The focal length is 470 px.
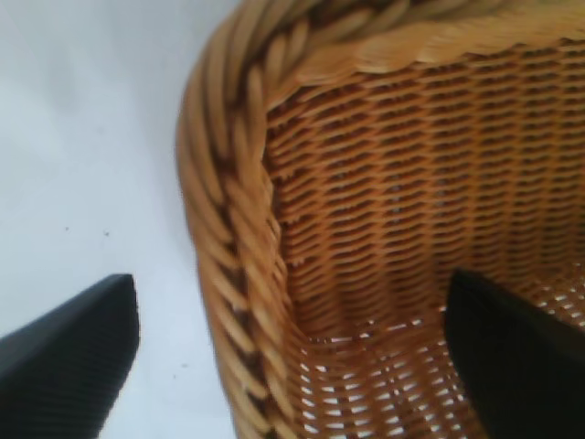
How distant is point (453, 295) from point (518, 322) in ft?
0.092

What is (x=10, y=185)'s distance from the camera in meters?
0.163

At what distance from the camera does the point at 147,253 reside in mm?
187

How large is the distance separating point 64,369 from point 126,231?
9.9cm

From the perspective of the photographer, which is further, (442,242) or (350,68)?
(442,242)

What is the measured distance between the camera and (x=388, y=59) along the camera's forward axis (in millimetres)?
171

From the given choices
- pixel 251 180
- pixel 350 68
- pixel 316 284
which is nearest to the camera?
pixel 251 180

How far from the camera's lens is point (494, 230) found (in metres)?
0.226

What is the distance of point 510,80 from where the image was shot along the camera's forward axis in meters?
0.195

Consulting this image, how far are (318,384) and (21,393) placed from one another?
148 millimetres

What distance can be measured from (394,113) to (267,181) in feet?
0.185

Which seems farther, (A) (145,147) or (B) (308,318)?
(B) (308,318)

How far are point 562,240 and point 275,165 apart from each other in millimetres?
162

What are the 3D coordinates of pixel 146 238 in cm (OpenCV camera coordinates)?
(-5.9, 1.2, 18.5)

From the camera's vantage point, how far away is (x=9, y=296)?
0.175 metres

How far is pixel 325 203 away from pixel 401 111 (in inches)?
1.84

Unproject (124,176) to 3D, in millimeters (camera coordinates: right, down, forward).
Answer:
(-64, -11, 174)

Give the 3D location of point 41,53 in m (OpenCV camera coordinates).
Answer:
(-0.083, -0.050, 0.154)

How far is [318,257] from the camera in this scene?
0.660ft

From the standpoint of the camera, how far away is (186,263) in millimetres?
194

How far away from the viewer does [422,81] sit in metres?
0.183

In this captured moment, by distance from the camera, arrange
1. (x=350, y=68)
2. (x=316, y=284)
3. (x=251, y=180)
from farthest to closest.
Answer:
1. (x=316, y=284)
2. (x=350, y=68)
3. (x=251, y=180)

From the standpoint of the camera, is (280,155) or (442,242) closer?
(280,155)
